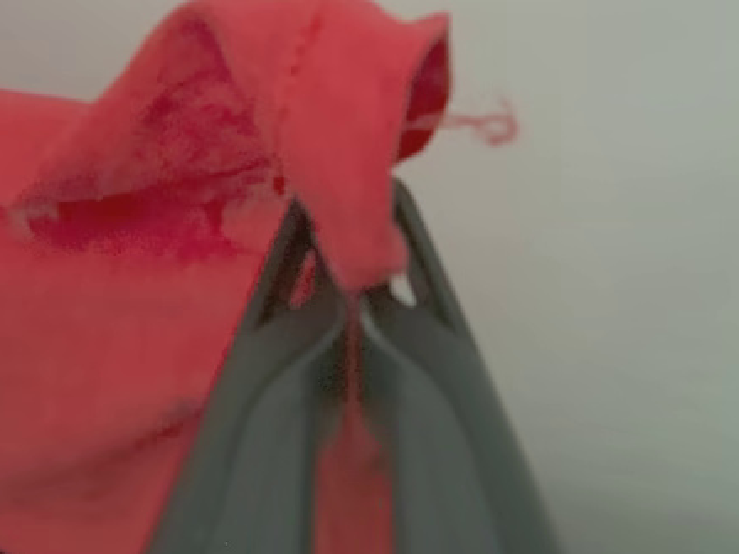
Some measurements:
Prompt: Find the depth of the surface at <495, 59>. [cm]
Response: Somewhere near 24.7 cm.

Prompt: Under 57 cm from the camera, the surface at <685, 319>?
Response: yes

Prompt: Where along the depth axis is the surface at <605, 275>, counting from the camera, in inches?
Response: About 11.9 in.

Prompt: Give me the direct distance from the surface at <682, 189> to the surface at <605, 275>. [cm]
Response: roughly 4.5 cm

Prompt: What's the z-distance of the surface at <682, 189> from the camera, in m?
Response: 0.271 m, roughly.

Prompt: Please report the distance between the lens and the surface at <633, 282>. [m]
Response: It's roughly 0.303 m from the lens.

